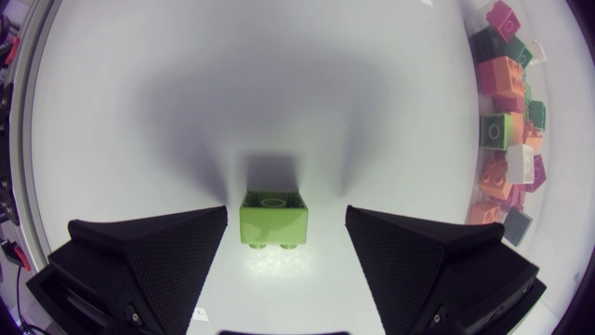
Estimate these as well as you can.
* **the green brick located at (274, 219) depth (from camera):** 0.09 metres
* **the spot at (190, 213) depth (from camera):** 0.08 metres
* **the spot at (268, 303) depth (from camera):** 0.13 metres
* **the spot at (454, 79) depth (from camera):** 0.13 metres
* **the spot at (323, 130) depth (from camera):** 0.12 metres
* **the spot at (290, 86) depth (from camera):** 0.12 metres
